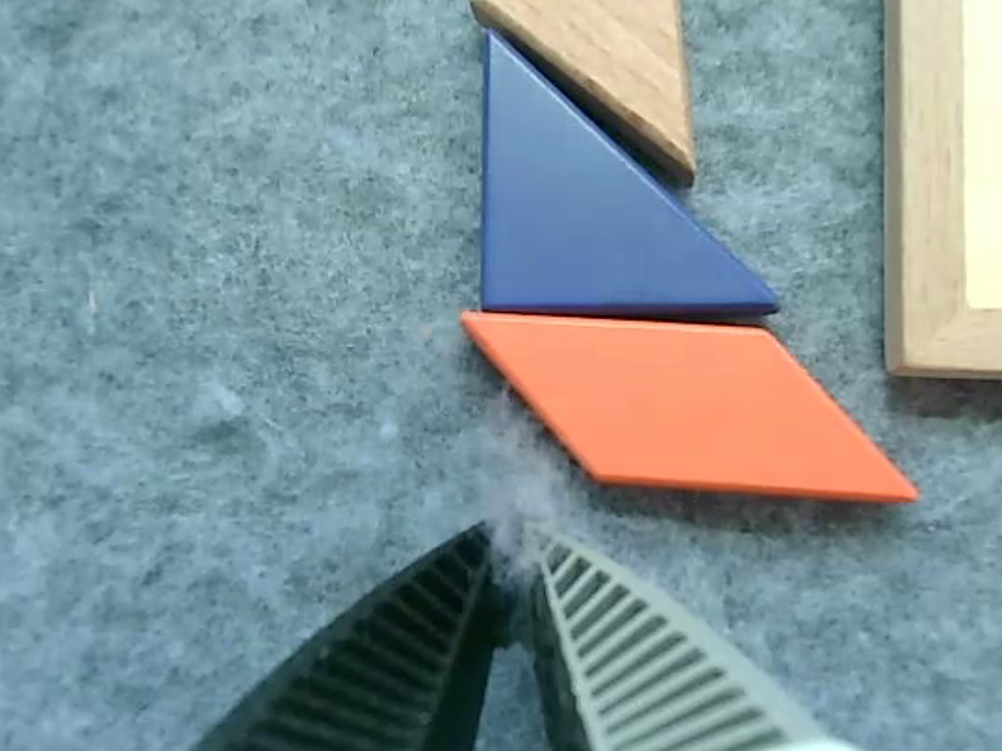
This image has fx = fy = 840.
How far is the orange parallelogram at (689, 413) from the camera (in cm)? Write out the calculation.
Actual span ≈ 2.5 cm
Edges: (684, 488), (695, 325)
Span in the image = √((695 - 684)² + (488 - 325)²) = 163 px
Depth = focal length · actual span / span in the image = 840 · 2.5 / 163 = 12.9 cm
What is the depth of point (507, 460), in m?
0.14
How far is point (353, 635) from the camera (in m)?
0.10
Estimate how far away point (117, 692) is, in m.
0.13
